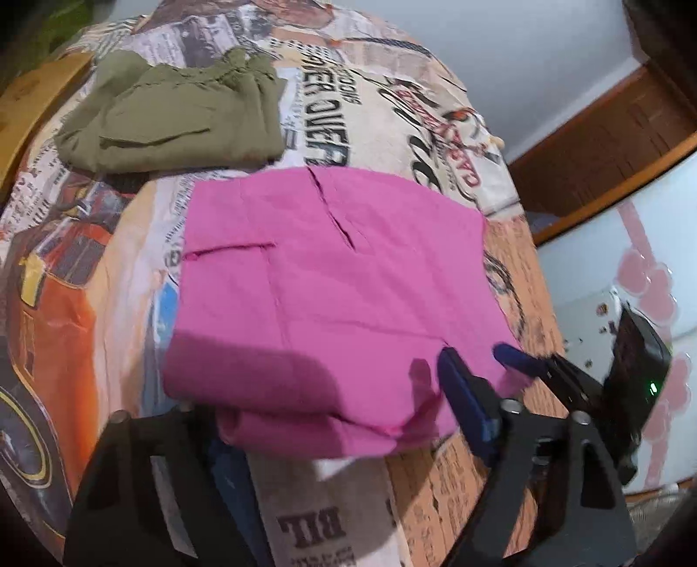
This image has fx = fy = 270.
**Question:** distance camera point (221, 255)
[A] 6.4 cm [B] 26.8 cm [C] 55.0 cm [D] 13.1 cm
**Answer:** [D] 13.1 cm

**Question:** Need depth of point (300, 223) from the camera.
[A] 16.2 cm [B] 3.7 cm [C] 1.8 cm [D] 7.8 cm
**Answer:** [A] 16.2 cm

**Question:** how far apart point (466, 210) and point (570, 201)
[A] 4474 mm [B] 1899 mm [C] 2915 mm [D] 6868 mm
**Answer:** [B] 1899 mm

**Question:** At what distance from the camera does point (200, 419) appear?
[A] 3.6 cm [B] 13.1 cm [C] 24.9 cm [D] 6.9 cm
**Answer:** [D] 6.9 cm

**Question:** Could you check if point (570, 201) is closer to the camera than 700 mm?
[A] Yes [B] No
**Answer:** [B] No

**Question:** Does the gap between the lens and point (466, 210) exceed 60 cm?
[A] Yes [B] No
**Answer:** [B] No

